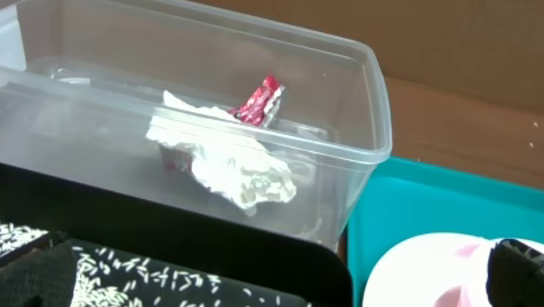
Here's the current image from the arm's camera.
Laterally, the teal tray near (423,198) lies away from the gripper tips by 0.127 m right.
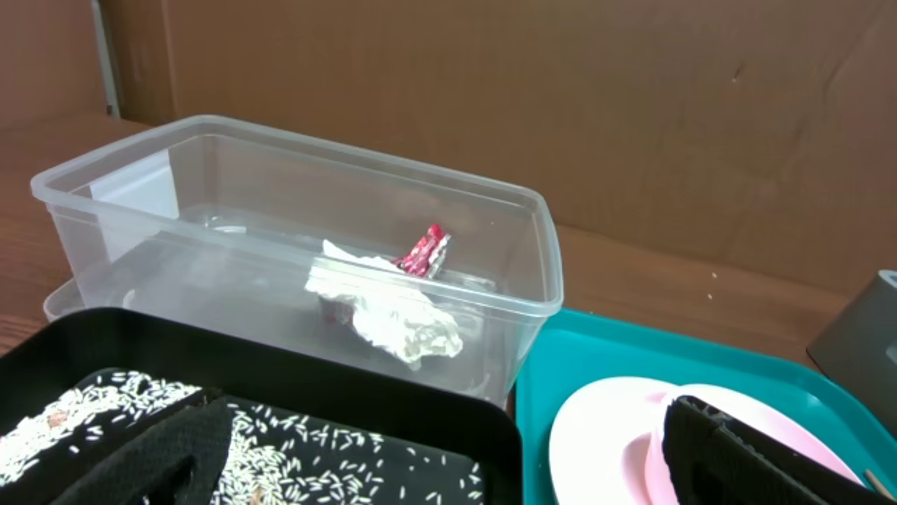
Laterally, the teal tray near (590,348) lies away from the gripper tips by 0.123 m right.
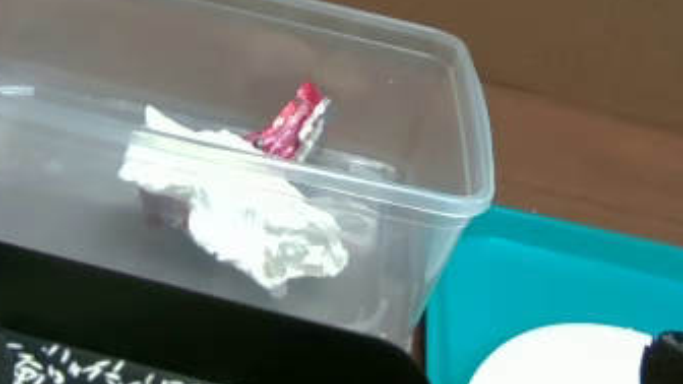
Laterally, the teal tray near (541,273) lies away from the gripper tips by 0.126 m right.
